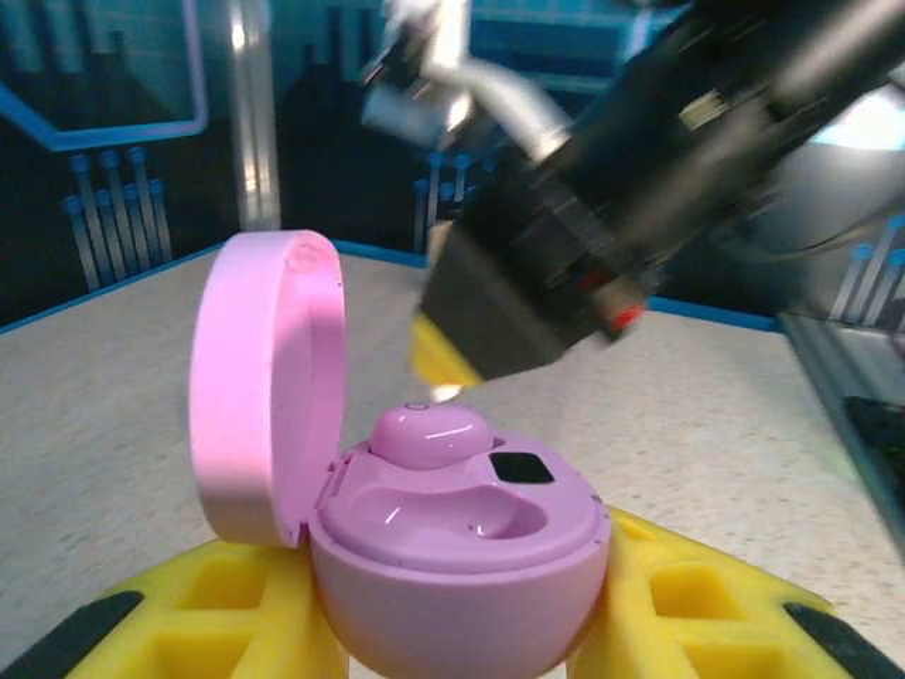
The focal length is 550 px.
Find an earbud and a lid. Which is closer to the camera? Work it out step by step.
Earbud: at (419, 437), depth ≈ 7.6 cm
Lid: at (269, 352), depth ≈ 5.2 cm
Comparison: 5.2 < 7.6
Closer: lid
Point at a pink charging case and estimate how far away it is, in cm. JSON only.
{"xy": [460, 541], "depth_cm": 5.8}
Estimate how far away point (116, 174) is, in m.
0.61
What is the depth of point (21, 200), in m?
0.52
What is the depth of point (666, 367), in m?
0.52
